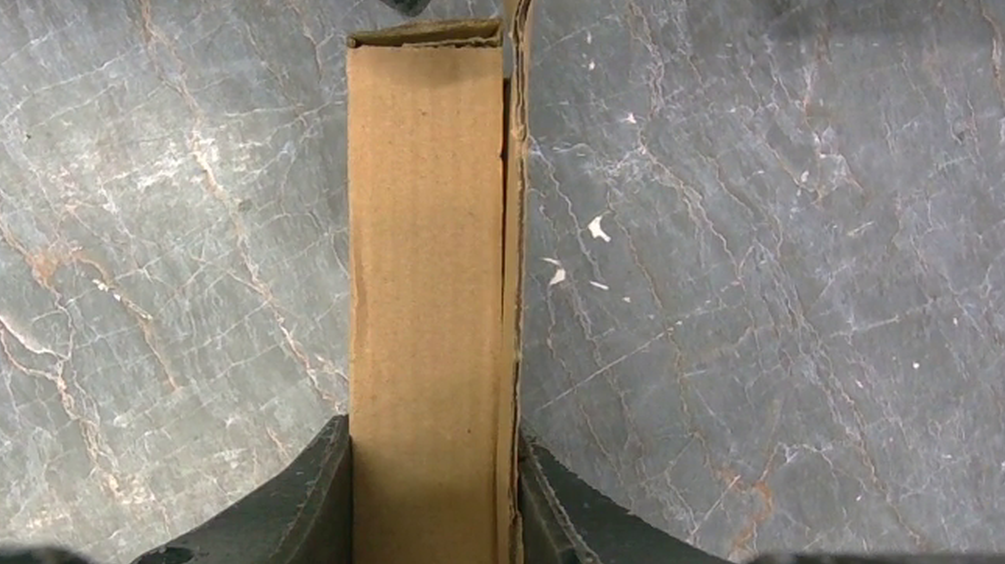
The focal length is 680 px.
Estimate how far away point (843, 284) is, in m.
0.28
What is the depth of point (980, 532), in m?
0.30
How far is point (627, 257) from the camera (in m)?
0.28
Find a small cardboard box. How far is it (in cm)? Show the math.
Location: (438, 109)
Edges: (351, 350), (518, 353)
Apparent span = √((518 - 351)² + (353 - 350)²) = 167 px
Real span ≈ 3.2 cm
Distance from the camera = focal length · real span / apparent span = 680 · 3.2 / 167 = 13.0 cm
